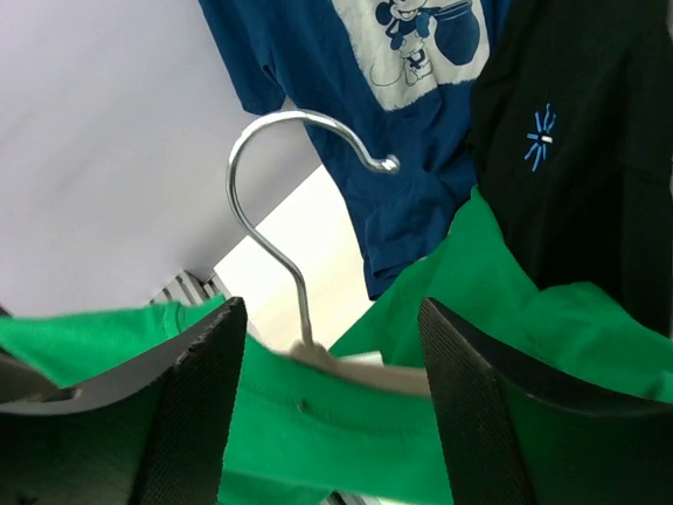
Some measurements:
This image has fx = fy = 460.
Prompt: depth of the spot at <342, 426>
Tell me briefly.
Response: Somewhere near 164 millimetres.

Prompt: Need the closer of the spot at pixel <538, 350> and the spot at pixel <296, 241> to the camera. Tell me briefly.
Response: The spot at pixel <538, 350> is in front.

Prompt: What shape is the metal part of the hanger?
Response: It is a curved, open hook, like a question mark.

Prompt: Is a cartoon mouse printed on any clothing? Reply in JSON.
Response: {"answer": "yes"}

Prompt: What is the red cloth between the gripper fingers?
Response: The cloth there is green, not red.

